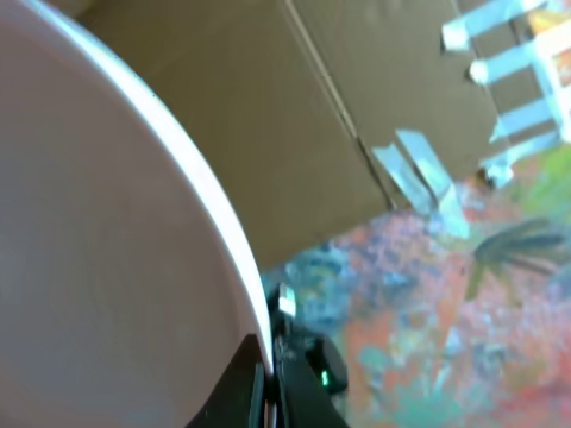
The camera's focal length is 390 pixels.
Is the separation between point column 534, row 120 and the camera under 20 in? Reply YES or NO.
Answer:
NO.
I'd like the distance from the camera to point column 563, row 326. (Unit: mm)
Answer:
About 1106 mm.
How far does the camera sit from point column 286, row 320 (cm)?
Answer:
About 44.2 cm.
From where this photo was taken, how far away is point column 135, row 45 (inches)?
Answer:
About 35.9 in.
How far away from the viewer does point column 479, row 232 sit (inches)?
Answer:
About 40.4 in.
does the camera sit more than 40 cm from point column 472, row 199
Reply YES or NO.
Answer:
YES.
